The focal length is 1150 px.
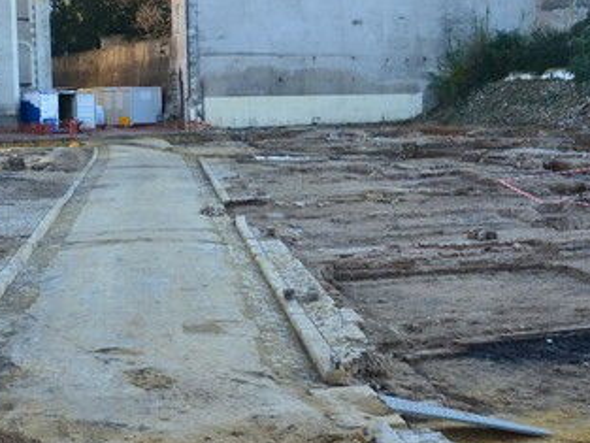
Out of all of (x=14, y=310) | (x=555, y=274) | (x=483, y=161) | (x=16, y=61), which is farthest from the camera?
(x=16, y=61)

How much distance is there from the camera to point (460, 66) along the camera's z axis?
49802mm

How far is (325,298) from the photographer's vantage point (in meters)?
11.6

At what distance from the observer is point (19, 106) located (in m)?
47.6

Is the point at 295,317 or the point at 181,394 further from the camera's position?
the point at 295,317

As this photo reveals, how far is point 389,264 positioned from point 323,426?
22.1ft

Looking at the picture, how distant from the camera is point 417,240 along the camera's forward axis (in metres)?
16.3

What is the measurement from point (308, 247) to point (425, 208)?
4811 mm

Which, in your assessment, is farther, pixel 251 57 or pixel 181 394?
pixel 251 57

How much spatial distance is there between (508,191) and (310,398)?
1448 cm

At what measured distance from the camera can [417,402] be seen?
844 centimetres

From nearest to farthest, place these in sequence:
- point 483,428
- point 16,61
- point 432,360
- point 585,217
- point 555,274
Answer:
point 483,428, point 432,360, point 555,274, point 585,217, point 16,61

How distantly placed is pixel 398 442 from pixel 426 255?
7617 mm

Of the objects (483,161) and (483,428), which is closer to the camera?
(483,428)

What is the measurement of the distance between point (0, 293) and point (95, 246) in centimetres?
356

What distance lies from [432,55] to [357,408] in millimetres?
45597

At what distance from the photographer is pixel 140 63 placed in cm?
5513

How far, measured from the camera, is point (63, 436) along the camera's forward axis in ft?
24.6

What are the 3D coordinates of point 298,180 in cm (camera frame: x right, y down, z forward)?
(9, -92, 2559)

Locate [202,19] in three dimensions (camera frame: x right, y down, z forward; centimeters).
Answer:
(-378, -826, 4718)

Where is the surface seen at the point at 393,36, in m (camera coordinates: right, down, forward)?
(4.39, -8.26, 51.41)

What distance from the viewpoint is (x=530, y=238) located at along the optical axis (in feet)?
51.5

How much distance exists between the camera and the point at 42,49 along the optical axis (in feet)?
166
